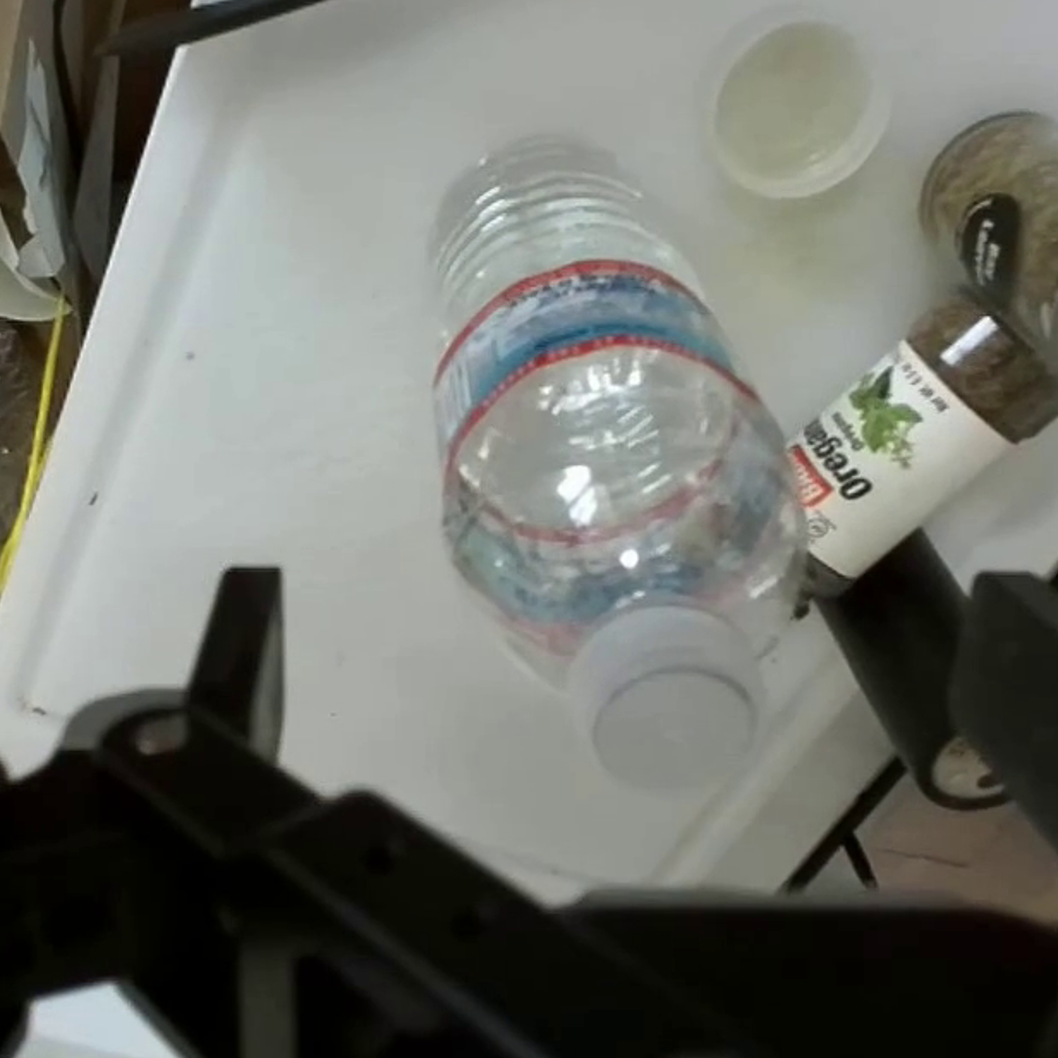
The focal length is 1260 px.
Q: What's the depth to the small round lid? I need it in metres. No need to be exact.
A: 0.32 m
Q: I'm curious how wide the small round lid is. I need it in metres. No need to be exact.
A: 0.04 m
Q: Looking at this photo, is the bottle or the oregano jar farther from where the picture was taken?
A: The oregano jar
